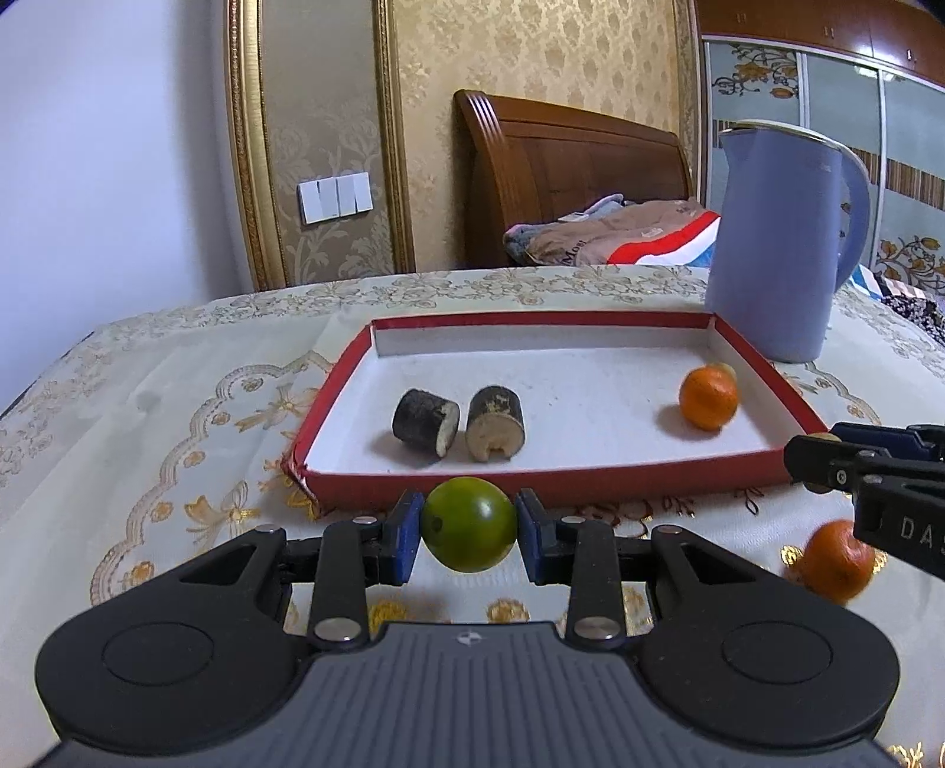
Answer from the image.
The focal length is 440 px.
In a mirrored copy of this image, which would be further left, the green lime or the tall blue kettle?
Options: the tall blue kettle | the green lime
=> the tall blue kettle
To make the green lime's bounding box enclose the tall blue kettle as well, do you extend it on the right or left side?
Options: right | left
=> right
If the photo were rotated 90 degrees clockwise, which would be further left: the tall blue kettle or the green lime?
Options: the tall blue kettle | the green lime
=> the green lime
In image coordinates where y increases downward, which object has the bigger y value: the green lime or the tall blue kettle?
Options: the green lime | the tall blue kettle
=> the green lime
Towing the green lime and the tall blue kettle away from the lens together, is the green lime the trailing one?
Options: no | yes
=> yes
